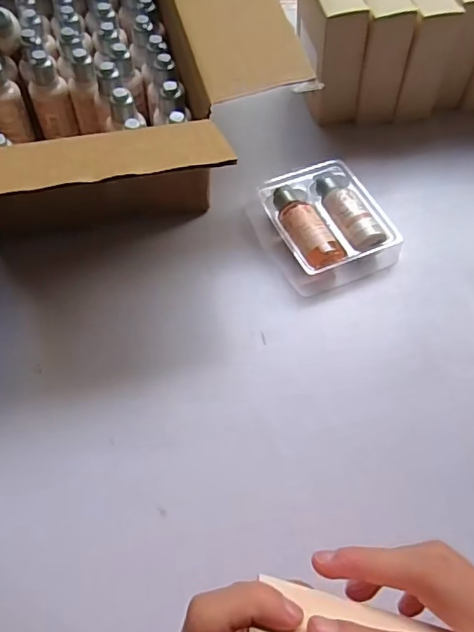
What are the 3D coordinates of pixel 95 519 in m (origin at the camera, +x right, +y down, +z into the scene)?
(-0.081, 0.116, 0.304)

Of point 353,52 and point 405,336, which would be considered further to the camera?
point 353,52

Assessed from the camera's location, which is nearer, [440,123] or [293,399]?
[293,399]

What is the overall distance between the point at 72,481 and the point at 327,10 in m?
0.39

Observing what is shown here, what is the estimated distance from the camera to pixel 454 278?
404 millimetres

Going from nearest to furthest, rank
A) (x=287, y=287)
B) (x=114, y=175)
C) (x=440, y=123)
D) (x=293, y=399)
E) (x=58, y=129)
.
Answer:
1. (x=114, y=175)
2. (x=293, y=399)
3. (x=287, y=287)
4. (x=58, y=129)
5. (x=440, y=123)

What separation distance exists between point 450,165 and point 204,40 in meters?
0.26

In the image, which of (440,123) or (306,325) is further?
(440,123)

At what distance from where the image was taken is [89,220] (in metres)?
0.39

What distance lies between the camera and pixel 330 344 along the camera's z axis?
0.37 metres

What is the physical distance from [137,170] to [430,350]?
23.2cm

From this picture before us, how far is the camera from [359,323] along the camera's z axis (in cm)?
37.7

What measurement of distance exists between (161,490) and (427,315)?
223 millimetres

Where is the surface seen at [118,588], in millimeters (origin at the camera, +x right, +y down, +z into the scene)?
(-64, 148, 290)

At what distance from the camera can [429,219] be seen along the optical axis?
0.44 meters

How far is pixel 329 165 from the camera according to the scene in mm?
424

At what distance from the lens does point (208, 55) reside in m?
0.37

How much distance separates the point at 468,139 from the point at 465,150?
0.77 inches

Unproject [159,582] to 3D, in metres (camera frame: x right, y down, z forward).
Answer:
(-0.042, 0.145, 0.290)

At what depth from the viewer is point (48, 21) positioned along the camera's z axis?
1.495 feet

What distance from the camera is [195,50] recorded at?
37.0 cm

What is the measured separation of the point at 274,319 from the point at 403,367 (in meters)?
0.10

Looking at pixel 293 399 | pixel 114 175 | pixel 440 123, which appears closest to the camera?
pixel 114 175
